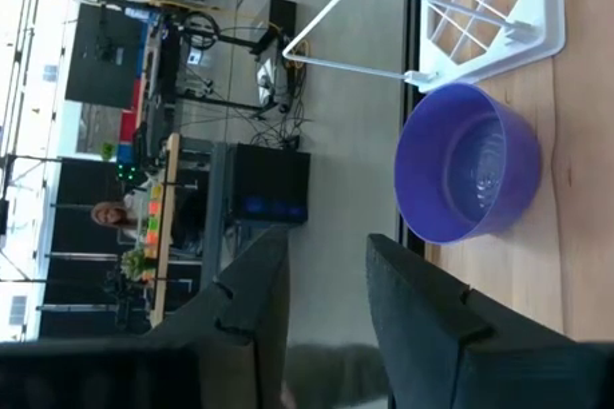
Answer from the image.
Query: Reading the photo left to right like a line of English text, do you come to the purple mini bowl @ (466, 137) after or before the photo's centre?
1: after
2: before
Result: 1
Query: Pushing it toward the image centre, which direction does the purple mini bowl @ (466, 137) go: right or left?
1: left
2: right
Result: 1
